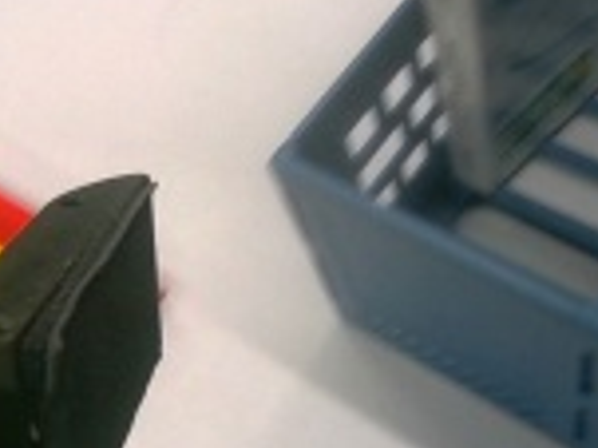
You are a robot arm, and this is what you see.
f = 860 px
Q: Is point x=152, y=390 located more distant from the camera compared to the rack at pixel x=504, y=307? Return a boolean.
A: true
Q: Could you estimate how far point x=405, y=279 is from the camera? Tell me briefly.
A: Its depth is about 8.4 inches.
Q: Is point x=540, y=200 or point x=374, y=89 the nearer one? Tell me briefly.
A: Point x=374, y=89 sits closer.
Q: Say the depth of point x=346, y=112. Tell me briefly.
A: It's roughly 8.7 inches from the lens.
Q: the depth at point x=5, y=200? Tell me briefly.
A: About 12.9 inches.
